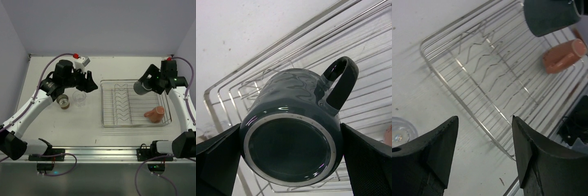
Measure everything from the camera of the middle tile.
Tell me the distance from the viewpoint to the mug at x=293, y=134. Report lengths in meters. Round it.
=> 0.11 meters
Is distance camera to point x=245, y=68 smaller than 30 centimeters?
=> nope
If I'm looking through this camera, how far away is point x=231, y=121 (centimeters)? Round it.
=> 49 centimeters
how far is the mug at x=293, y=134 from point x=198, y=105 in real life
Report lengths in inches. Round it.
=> 21 inches
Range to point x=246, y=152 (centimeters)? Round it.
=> 12 centimeters
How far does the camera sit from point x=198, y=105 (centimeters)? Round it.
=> 54 centimeters
